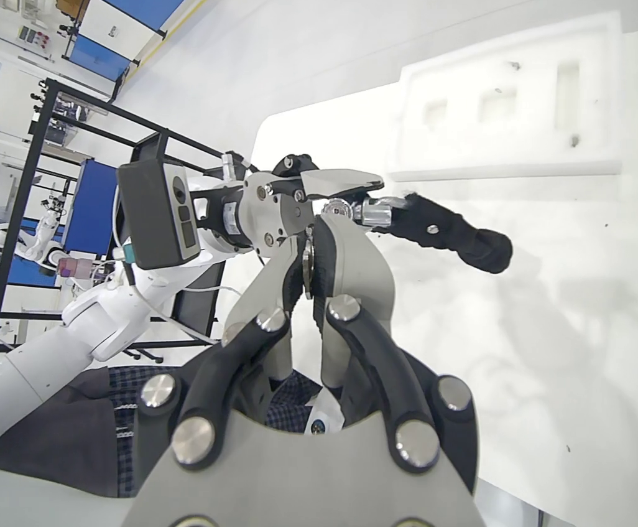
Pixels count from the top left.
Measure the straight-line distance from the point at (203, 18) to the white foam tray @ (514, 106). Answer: 382.9cm.
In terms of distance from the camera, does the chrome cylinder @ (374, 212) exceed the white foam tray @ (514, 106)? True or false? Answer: False.
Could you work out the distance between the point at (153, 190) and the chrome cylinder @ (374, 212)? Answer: 13.3cm.
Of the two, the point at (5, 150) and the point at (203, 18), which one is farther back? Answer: The point at (5, 150).
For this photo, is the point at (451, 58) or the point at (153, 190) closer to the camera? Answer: The point at (153, 190).
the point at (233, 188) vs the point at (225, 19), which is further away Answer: The point at (225, 19).
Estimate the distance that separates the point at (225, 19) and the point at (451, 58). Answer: 303.3cm.
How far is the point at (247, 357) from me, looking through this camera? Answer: 7.9cm.
